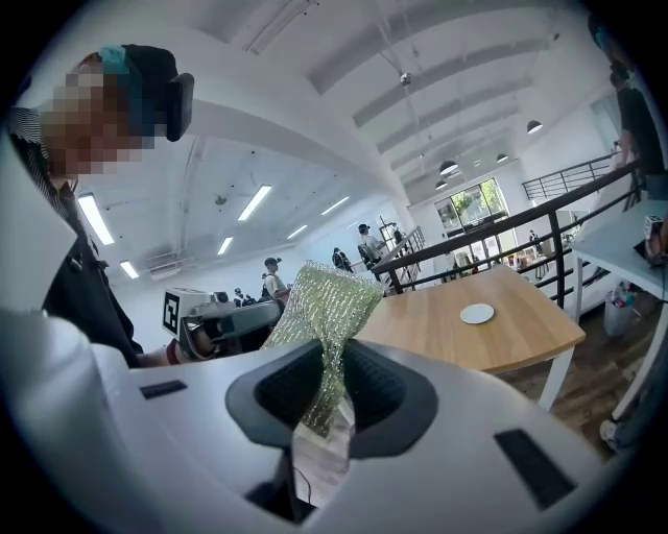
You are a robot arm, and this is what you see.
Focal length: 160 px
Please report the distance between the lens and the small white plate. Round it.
The camera is 2 feet from the small white plate.
